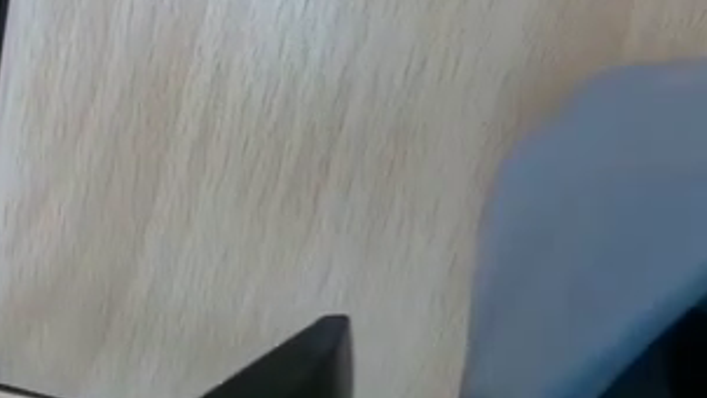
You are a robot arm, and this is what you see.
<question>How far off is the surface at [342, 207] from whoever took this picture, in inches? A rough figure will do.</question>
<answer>7 in.</answer>
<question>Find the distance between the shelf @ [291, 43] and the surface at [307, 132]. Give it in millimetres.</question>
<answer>19 mm.</answer>
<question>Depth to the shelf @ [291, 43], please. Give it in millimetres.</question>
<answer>157 mm.</answer>
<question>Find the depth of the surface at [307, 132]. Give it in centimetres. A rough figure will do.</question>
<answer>16 cm.</answer>
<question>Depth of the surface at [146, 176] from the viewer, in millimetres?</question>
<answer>169 mm.</answer>
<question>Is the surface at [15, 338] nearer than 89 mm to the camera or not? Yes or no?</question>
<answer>No.</answer>
